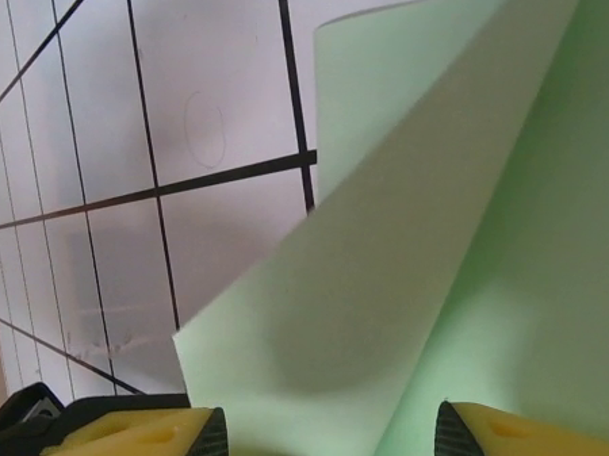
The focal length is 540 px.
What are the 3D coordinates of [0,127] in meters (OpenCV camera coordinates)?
(-0.255, -0.084, 0.455)

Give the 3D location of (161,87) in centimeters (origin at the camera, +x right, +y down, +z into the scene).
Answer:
(-5.5, -5.5, 20.9)

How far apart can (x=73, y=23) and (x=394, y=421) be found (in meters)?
0.25

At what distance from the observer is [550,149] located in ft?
0.31

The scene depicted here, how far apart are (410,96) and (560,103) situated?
0.111 feet

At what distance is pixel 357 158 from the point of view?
0.13m

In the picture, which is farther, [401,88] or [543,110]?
[401,88]

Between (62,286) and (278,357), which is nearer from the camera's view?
(278,357)

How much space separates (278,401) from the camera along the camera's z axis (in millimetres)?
110

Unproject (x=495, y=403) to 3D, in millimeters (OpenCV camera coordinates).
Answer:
(40, 37, 110)

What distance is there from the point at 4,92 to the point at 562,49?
1.443 ft

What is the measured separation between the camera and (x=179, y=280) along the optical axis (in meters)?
0.22

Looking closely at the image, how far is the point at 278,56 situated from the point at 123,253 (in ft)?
0.51

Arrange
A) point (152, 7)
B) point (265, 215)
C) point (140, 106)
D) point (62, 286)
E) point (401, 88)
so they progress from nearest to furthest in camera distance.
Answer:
point (401, 88)
point (265, 215)
point (152, 7)
point (140, 106)
point (62, 286)

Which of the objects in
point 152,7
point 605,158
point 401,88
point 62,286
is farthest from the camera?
point 62,286

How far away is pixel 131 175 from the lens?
245 millimetres

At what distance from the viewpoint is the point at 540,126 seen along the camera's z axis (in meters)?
0.10

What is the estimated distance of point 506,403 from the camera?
10.8 centimetres

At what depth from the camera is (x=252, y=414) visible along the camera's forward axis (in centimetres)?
11.3

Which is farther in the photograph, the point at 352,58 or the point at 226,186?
the point at 226,186

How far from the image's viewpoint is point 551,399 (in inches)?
3.95

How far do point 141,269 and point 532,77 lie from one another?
20.5 centimetres

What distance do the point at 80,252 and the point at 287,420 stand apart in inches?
9.96
